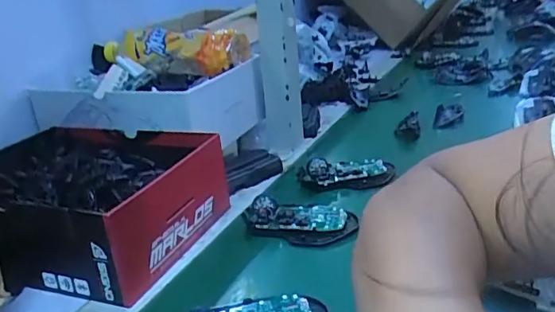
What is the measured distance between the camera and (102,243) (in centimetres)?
42.5

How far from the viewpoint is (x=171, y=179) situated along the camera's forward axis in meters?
0.48

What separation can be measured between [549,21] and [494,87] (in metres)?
0.51

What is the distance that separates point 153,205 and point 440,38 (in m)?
0.92

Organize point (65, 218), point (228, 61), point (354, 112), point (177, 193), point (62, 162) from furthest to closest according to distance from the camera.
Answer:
point (354, 112)
point (228, 61)
point (62, 162)
point (177, 193)
point (65, 218)

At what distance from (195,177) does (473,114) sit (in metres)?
0.45

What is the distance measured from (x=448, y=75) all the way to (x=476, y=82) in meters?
0.06

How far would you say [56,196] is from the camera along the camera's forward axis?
524mm

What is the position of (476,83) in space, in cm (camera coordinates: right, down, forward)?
(34.1, -12.5, 89.8)

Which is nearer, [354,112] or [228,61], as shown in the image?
[228,61]

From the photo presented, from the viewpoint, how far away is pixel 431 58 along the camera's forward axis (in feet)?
3.42

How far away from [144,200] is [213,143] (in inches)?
4.36

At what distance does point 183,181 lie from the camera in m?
0.50

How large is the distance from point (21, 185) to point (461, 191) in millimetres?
419

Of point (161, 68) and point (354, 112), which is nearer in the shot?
point (161, 68)

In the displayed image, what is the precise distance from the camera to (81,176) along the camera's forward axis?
57.4cm

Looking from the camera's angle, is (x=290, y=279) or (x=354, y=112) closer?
(x=290, y=279)

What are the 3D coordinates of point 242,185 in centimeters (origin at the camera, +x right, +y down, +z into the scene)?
(-4.3, 3.5, 62.9)

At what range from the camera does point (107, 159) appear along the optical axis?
23.64 inches

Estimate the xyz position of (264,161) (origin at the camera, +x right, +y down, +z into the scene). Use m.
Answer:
(-0.017, 0.008, 0.659)

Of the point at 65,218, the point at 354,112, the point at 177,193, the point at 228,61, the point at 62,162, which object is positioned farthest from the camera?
the point at 354,112

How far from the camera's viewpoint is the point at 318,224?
20.48 inches

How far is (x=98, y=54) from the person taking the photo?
74.8cm
